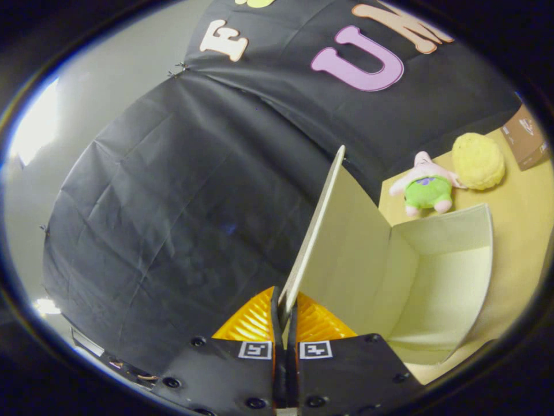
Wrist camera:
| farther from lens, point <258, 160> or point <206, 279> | Point <258, 160> |
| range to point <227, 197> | 685 millimeters |
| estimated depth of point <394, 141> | 574 millimeters |
